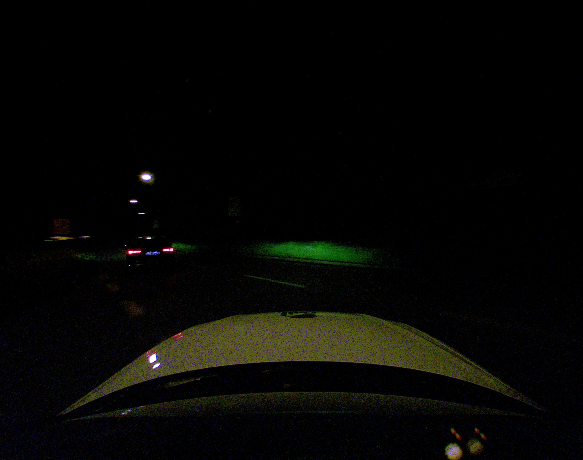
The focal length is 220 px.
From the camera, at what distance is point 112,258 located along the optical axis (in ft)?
57.7

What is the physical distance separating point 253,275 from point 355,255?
4.32m

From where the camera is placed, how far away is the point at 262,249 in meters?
13.9

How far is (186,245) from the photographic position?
23994mm

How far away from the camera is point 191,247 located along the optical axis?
72.1ft

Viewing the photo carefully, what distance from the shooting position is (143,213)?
197 feet

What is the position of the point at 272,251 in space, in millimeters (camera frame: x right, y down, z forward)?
(-1360, 1343, 12933)

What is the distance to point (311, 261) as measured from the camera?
416 inches

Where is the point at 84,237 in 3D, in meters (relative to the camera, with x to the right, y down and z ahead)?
(-71.71, 2.96, 74.02)

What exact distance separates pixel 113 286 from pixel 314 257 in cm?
772

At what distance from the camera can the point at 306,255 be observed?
1105cm

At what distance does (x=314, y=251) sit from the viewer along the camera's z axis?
10.6 m

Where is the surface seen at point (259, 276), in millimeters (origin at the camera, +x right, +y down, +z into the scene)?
(-1280, 1662, 7707)

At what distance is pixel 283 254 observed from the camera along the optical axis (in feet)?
40.2
